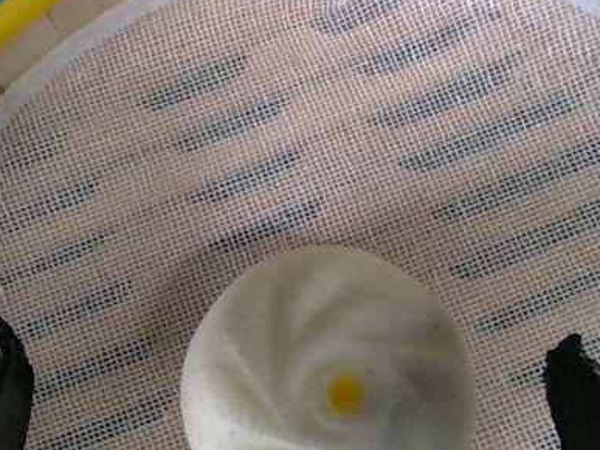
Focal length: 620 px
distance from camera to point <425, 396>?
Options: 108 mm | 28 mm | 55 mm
108 mm

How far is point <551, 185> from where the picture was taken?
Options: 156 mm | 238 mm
156 mm

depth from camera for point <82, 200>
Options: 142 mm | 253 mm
142 mm

